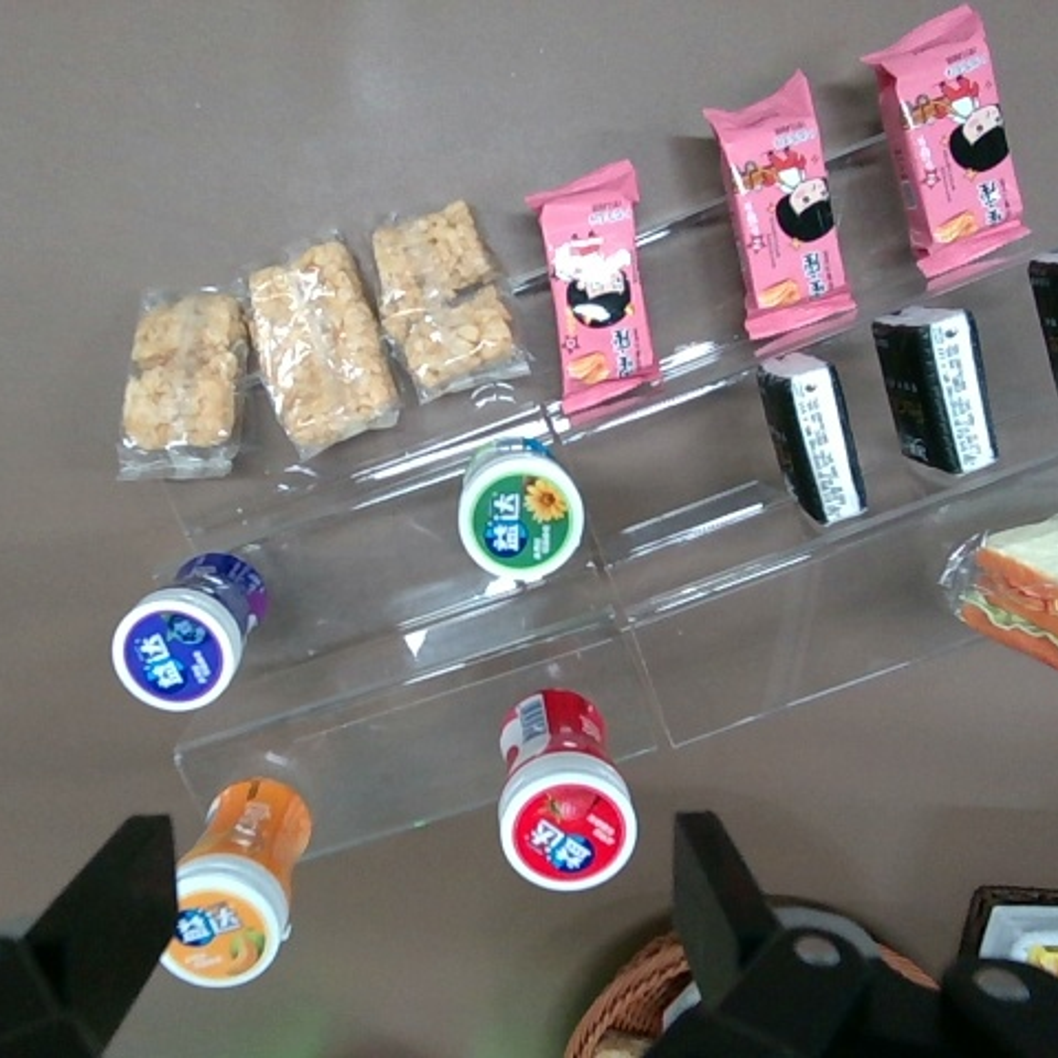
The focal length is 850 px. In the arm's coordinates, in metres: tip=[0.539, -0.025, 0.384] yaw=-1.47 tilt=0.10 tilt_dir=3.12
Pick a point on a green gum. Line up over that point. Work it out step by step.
Green gum: pixel (521, 510)
Where the gripper would land: (471, 535)
Error right in the image ≈ 0.021 m
Error up in the image ≈ 0.011 m
Image right, in the arm's axes = (cos(yaw), sin(yaw)) = (cos(-1.47), sin(-1.47)) = (0.101, -0.995)
Image up, in the arm's axes = (-sin(yaw), cos(yaw)) = (0.995, 0.101)
Move = error right × image right + error up × image up = 0.021 × (0.101, -0.995) + 0.011 × (0.995, 0.101) = (0.013, -0.020) m
Goal = tip + move = (0.539, -0.025) + (0.013, -0.020) = (0.552, -0.045) m
Length of the move = √(0.013² + (-0.020)²) = 0.024 m
Lined up before the move (within 0.02 m)? 0.024 ≥ 0.02, so no
